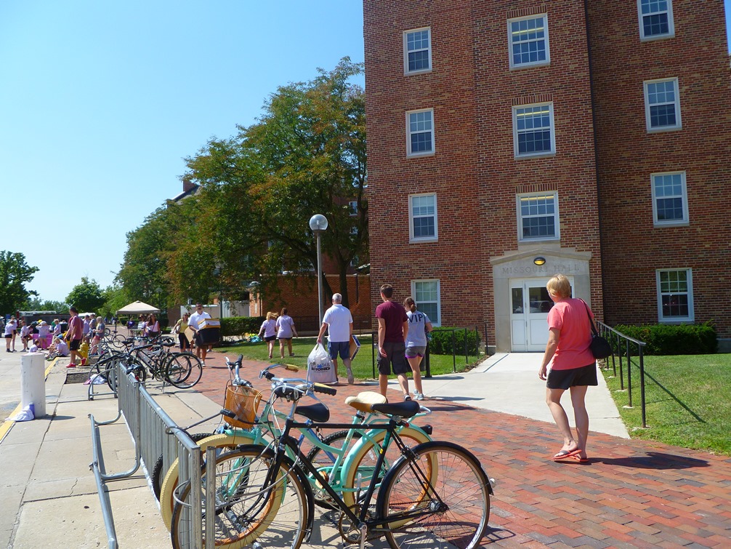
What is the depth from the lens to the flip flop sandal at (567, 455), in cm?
533.0
